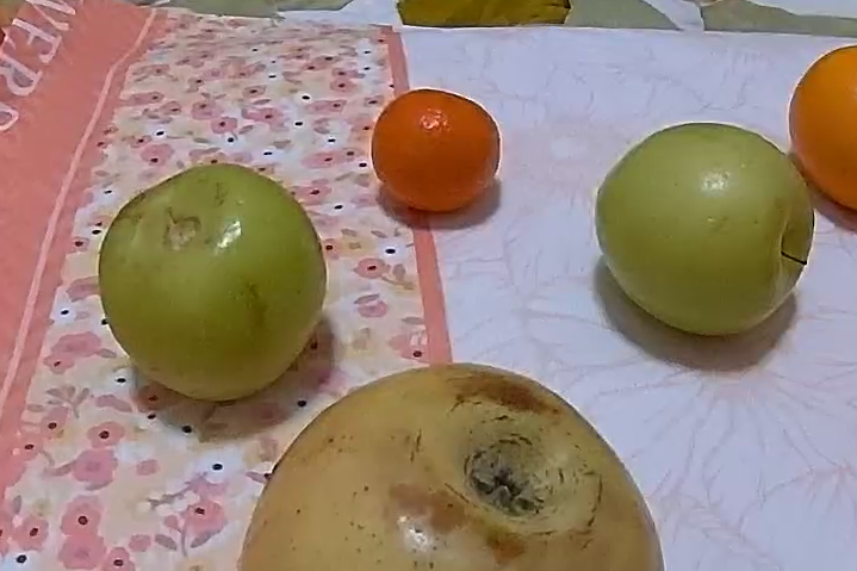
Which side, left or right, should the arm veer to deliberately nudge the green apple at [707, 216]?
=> right
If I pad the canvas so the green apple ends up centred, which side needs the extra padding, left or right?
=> right
